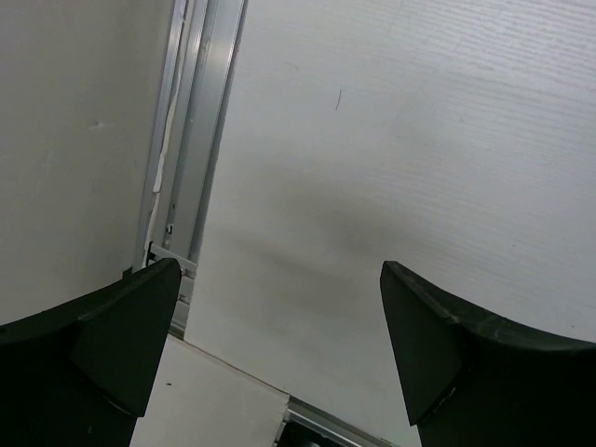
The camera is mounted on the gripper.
- Of the surface at 412,219 and the aluminium rail at pixel 201,122, which is a longer way from the camera?
- The aluminium rail at pixel 201,122.
- From the camera's viewpoint, is the surface at 197,156 closer in than the surface at 89,367?
- No.
- Is it the surface at 237,64 or the surface at 104,338 that's closer to the camera?
- The surface at 104,338.
- Depth reading at the surface at 53,127?
- About 10.3 inches.
- Tell me the distance from the viewpoint to the surface at 411,195.
- About 9.9 inches.
